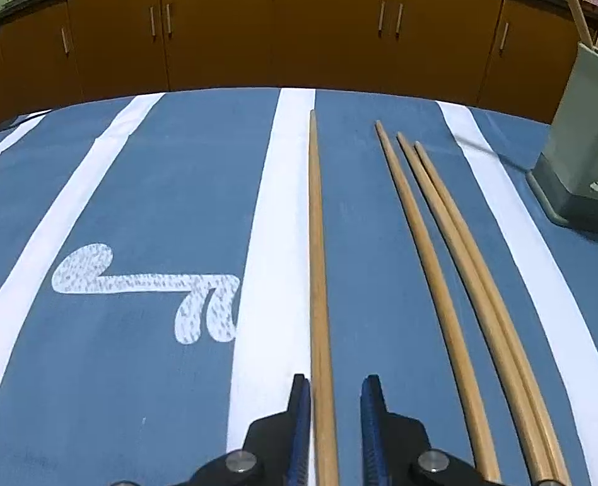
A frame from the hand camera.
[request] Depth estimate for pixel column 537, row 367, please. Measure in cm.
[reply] The camera is 12.8 cm from pixel column 537, row 367.
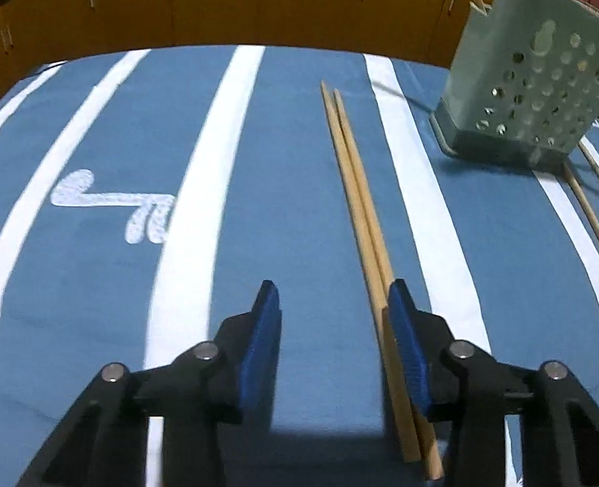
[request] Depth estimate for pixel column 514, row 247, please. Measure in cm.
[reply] The camera is 16.6 cm from pixel column 514, row 247.
